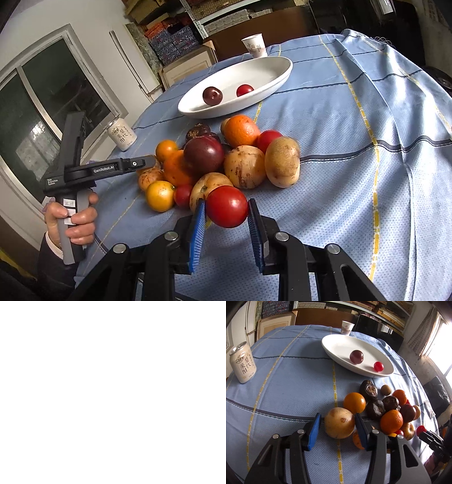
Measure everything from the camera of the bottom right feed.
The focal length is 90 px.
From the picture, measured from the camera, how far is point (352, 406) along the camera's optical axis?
131 mm

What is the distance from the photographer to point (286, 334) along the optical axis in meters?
0.292

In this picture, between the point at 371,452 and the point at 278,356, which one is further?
the point at 278,356

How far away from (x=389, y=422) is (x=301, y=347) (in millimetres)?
315

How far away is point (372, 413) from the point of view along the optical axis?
0.482 feet

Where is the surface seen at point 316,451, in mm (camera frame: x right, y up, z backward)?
(-30, -83, -102)

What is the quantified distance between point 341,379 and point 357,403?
0.082m

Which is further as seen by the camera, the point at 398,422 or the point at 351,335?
the point at 351,335

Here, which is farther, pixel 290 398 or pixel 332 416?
pixel 290 398

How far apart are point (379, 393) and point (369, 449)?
0.165 meters

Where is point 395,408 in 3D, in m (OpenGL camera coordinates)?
(0.118, -0.031, -0.148)

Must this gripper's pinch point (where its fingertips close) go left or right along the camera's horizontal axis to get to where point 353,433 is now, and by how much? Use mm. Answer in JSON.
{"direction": "right", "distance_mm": 25}

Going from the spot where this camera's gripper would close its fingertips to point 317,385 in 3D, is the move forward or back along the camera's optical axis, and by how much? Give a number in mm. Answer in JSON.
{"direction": "forward", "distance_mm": 40}

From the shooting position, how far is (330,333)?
1.269 feet

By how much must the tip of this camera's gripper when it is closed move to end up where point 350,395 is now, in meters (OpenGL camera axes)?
(0.021, 0.033, -0.009)

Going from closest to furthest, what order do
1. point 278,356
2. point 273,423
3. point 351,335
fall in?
1. point 273,423
2. point 278,356
3. point 351,335

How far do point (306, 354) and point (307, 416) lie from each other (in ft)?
0.603

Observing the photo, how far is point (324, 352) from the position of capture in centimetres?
24.7

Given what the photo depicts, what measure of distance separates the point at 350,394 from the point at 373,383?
111 mm

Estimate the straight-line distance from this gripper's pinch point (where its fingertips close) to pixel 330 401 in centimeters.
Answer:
3.7

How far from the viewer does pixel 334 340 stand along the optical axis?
280 millimetres

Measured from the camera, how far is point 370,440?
0.231 feet

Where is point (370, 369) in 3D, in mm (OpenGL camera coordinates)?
(98, 74, -243)

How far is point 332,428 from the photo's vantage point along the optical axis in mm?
103

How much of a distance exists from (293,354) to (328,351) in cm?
11.2

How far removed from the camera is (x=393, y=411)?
0.430ft

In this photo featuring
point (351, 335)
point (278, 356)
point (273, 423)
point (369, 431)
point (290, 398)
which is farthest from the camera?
point (351, 335)
